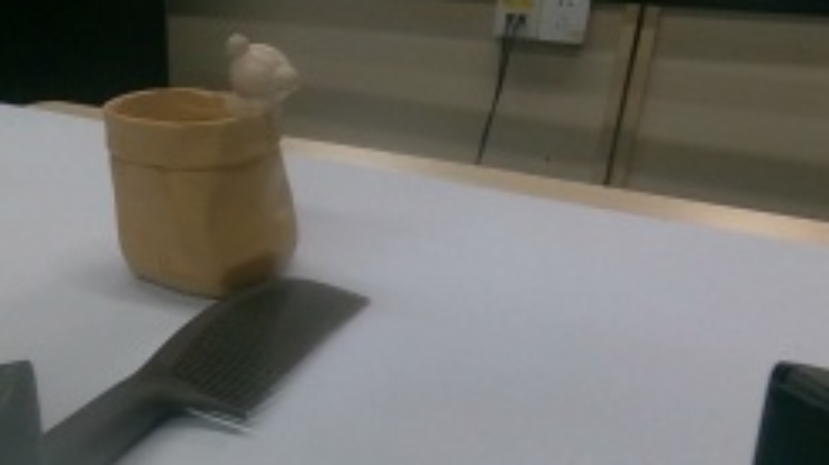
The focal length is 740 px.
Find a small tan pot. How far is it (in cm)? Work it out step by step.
Location: (197, 170)
Endpoints: (115, 201), (285, 180)
Size in pixels = √((285 − 115)² + (201 − 180)²) = 171 px
Real size ≈ 7.6 cm
Distance = focal length × real size / size in pixels = 740 × 7.6 / 171 = 32.9 cm
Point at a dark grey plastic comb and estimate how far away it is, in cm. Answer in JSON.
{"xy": [224, 362], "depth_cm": 27.2}
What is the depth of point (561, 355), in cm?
28.9
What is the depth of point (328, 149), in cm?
59.4
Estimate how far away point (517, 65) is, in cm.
144.9
